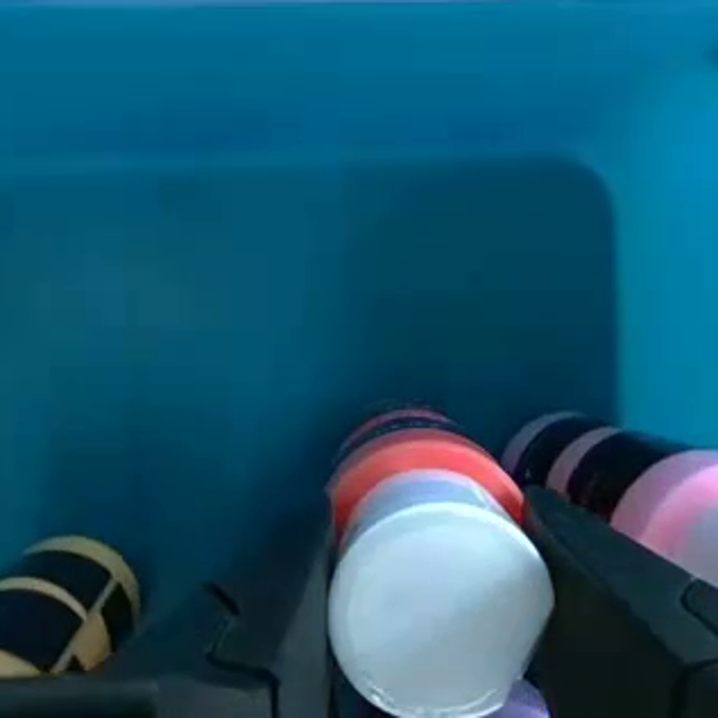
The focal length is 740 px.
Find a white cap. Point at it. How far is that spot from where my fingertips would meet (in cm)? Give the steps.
Where the fingertips would meet: pixel (444, 528), depth ~ 10.9 cm
White cap: pixel (438, 585), depth ~ 8.3 cm
Ahead = object depth - fingertip depth = 8.3 - 10.9 = -2.6 cm
Right of the fingertips ~ -0.3 cm
Down from the fingertips ~ 0.2 cm
Distance = sqrt(ahead**2 + right**2 + down**2) = sqrt((-2.6)**2 + (-0.3)**2 + 0.2**2) = 2.6 cm
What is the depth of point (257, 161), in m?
0.171
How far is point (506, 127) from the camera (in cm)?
16.3
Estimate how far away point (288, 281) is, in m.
0.178
